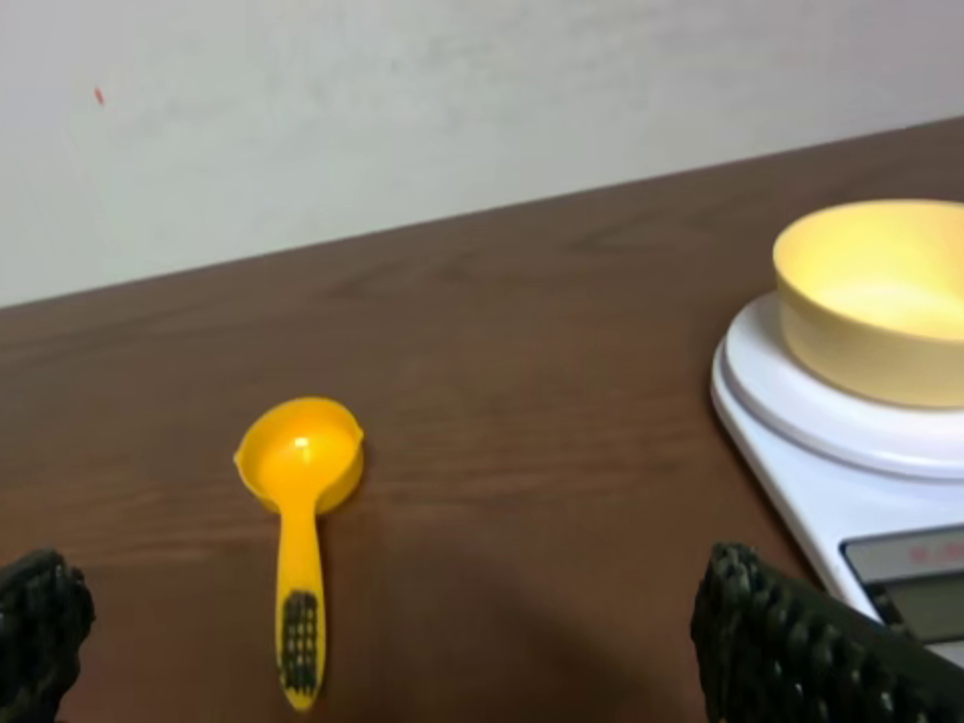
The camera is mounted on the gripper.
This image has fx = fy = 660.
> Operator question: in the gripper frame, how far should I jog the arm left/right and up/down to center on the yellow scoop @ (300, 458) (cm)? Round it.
left 5 cm and down 13 cm
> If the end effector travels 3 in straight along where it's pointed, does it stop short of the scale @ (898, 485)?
yes
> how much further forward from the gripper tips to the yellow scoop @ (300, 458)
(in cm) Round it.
approximately 23 cm
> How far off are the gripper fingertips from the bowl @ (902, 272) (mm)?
approximately 347 mm
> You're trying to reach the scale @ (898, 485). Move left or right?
right
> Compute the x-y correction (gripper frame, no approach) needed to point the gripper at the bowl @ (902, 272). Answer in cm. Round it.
right 25 cm and down 3 cm
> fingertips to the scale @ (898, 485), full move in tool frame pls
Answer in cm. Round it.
right 20 cm, down 9 cm and forward 14 cm
